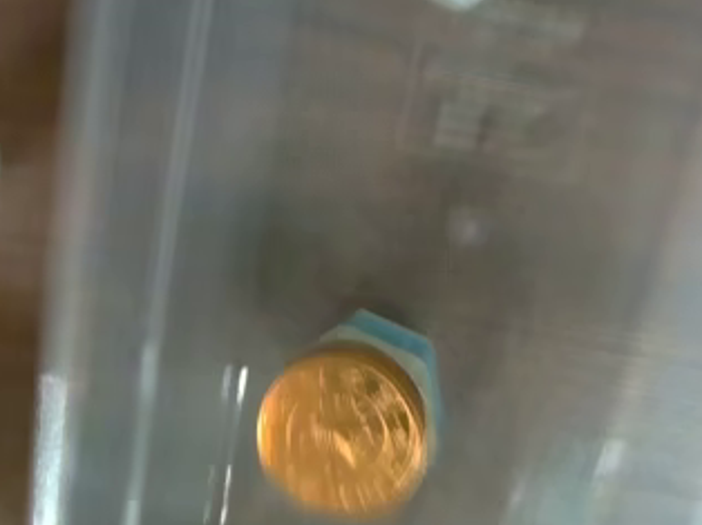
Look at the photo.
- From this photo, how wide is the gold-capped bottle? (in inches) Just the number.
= 1.6
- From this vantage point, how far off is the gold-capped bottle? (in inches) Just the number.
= 6.5
